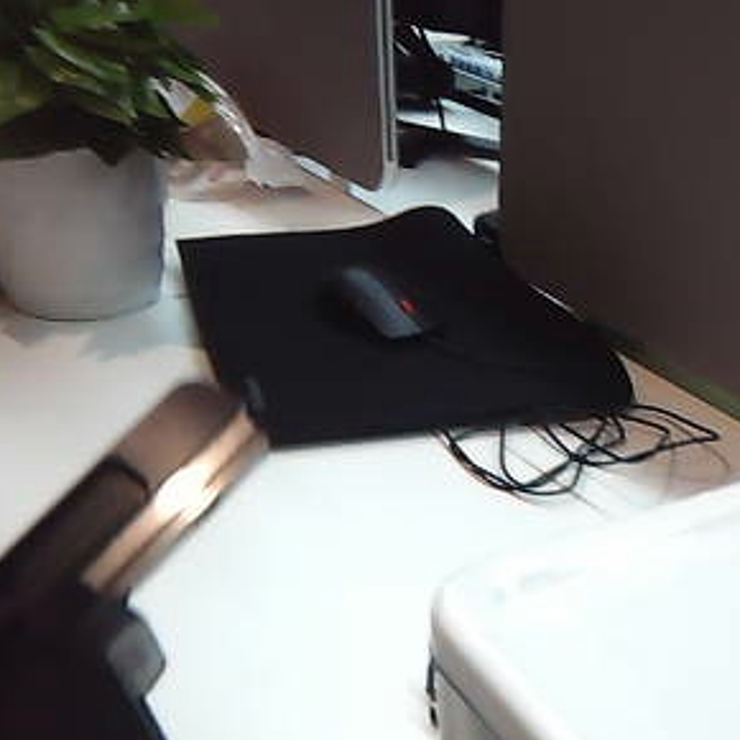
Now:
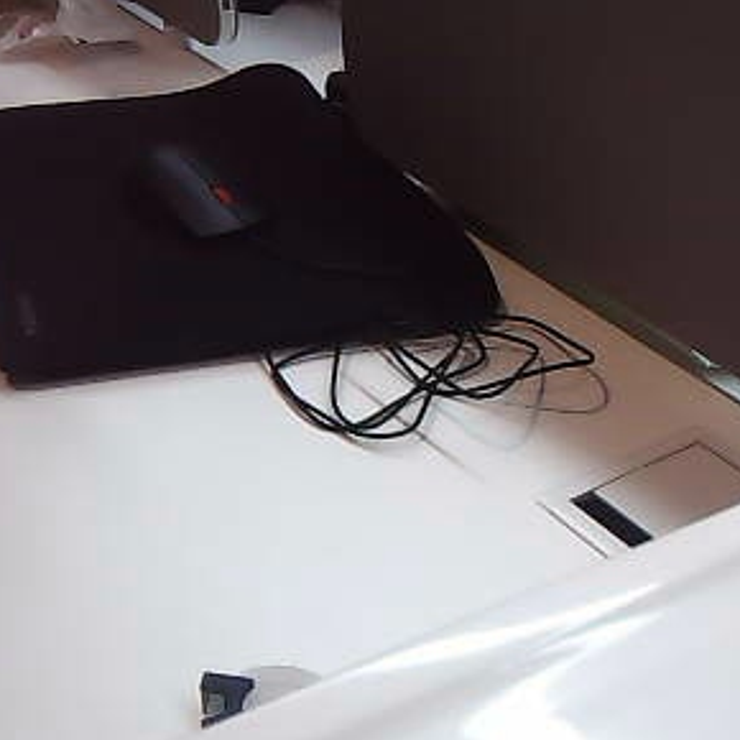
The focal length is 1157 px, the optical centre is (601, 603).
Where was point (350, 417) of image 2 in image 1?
[518, 479]
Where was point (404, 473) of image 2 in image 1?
[567, 522]
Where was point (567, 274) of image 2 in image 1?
[691, 372]
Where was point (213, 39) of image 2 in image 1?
[375, 185]
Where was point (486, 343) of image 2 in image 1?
[624, 425]
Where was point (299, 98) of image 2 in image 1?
[457, 233]
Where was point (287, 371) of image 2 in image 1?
[462, 443]
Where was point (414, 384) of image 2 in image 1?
[567, 456]
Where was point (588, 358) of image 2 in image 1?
[711, 436]
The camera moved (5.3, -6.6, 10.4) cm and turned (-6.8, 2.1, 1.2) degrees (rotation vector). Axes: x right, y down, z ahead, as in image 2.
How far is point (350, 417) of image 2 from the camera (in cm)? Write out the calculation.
Match in image 1: (518, 479)
Lens distortion: small
Without the rotation = (518, 479) rotated by (6.8, -2.1, -1.2) degrees = (469, 339)
Disparity in x = 469 − 350 = 119 px
Pixels from centre = 469 − 601 = -132 px
Depth = (focal length × move right − pixels from centre × move ahead) / disparity = (1157 × 5.3 − (-132) × 10.4) / 119 = (6132.1 − (-1372.8)) / 119 = 7504.9 / 119 = 63.1 cm
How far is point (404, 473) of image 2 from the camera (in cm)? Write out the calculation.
Match in image 1: (567, 522)
Lens distortion: small
Without the rotation = (567, 522) rotated by (6.8, -2.1, -1.2) degrees = (520, 383)
Disparity in x = 520 − 404 = 116 px
Pixels from centre = 520 − 601 = -81 px
Depth = (focal length × move right − pixels from centre × move ahead) / disparity = (1157 × 5.3 − (-81) × 10.4) / 116 = (6132.1 − (-842.4)) / 116 = 6974.5 / 116 = 60.1 cm
